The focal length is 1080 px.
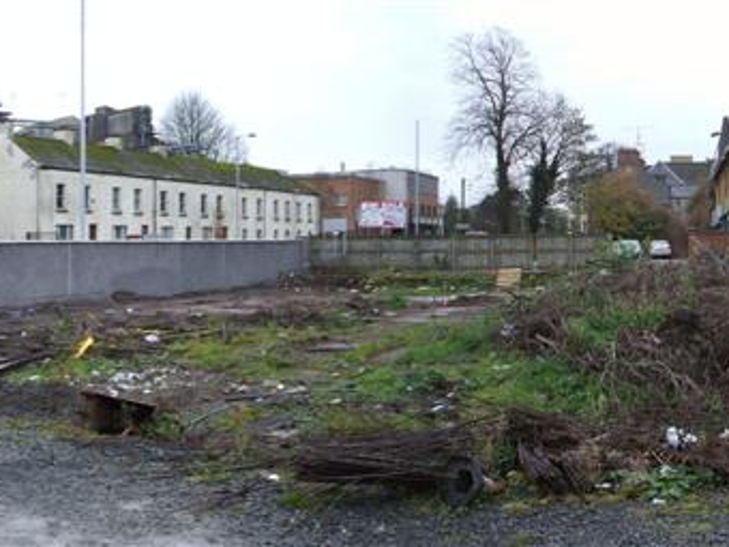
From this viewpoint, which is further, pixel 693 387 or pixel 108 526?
pixel 693 387

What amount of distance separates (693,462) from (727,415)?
1.99 metres

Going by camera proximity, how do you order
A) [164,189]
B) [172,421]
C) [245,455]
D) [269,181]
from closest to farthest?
[245,455] < [172,421] < [164,189] < [269,181]

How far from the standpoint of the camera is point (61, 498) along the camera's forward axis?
719 centimetres

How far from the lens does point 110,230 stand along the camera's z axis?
2361 inches

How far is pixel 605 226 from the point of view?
6608cm

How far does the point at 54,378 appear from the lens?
13.5 meters

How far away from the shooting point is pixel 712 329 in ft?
34.4

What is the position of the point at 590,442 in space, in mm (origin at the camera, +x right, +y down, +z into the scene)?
(1580, 1183, 7498)

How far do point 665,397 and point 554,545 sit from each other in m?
3.91

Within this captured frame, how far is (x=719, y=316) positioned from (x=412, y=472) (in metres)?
5.33

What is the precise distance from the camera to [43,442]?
30.4ft

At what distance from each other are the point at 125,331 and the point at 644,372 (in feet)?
37.0

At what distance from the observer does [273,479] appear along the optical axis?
7541 millimetres

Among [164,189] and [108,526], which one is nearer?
[108,526]

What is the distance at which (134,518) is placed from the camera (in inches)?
264

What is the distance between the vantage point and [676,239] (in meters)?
61.6

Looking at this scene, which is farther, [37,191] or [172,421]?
[37,191]

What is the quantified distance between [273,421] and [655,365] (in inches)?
140

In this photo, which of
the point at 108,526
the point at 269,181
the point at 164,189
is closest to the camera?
the point at 108,526

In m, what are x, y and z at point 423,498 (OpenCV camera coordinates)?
(0.37, 1.40, 6.73)

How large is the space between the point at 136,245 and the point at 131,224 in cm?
3292

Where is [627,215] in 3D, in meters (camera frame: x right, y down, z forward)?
(16.28, -3.59, 66.45)
